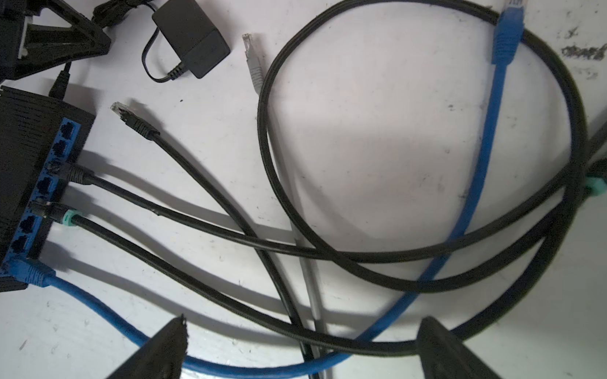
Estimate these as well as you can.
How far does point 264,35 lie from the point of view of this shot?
0.197 metres
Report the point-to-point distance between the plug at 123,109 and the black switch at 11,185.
0.092 metres
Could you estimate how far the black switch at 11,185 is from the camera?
0.179 metres
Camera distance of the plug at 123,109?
0.196 metres
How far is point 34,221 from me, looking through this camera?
0.188 metres
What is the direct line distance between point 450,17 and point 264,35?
0.137 metres
